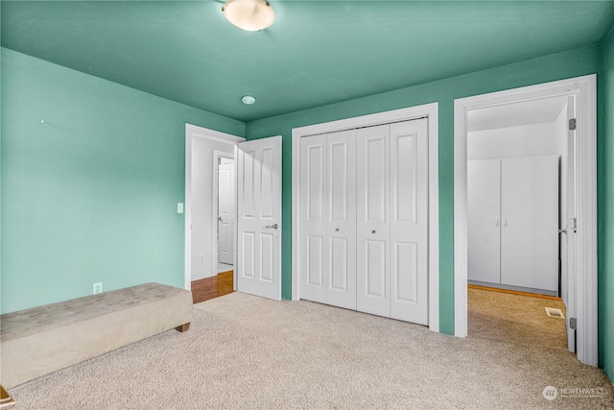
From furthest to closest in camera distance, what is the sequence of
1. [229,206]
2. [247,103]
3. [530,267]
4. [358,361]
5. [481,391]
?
[229,206], [530,267], [247,103], [358,361], [481,391]

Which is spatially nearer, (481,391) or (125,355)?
(481,391)

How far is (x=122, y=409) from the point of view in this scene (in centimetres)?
176

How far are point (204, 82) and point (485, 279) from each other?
4.55m

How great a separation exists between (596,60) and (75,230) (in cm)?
431

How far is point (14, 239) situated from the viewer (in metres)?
2.34

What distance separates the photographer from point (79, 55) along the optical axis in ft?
7.89

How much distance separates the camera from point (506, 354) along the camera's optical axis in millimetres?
2410

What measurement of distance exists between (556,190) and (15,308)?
19.3 ft

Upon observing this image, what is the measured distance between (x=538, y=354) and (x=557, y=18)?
237 centimetres

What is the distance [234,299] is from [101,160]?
84.3 inches

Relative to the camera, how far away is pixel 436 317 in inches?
114

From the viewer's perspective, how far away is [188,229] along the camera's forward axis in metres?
3.55

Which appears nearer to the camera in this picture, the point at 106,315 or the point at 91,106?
the point at 106,315

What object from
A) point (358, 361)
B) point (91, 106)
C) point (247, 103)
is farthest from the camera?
point (247, 103)

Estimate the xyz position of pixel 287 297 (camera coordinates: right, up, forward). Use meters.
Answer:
(-0.25, -1.16, 3.91)

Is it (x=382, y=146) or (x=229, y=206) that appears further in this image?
(x=229, y=206)

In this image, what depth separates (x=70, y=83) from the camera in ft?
8.71

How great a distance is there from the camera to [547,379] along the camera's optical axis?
2059 mm

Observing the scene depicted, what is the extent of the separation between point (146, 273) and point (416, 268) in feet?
8.91

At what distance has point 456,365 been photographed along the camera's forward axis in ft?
7.41

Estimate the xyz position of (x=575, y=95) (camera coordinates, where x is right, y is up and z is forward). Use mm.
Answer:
(2014, 822, 2342)

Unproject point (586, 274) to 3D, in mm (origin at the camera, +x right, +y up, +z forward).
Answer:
(2024, -500, 2256)
